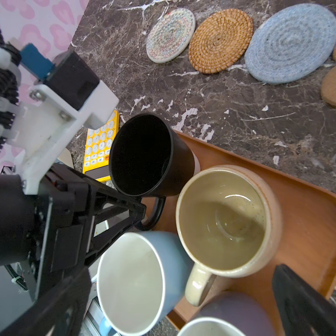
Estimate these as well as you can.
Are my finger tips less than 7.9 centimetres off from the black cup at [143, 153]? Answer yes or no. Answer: No.
